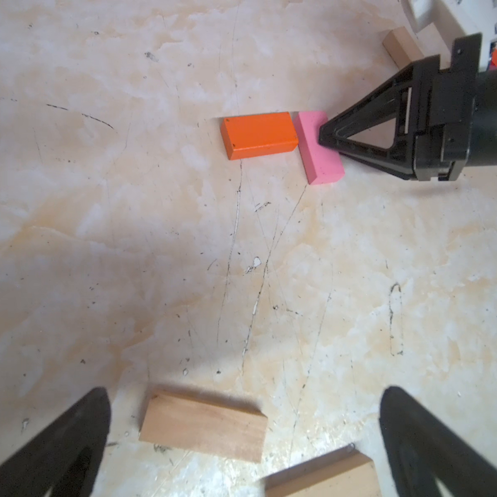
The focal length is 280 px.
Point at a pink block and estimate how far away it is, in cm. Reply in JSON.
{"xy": [324, 168], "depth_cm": 23.7}
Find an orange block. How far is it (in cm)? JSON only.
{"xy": [257, 135], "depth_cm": 22.7}
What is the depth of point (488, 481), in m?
0.06
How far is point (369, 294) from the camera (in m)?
0.24
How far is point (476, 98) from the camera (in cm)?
17.3
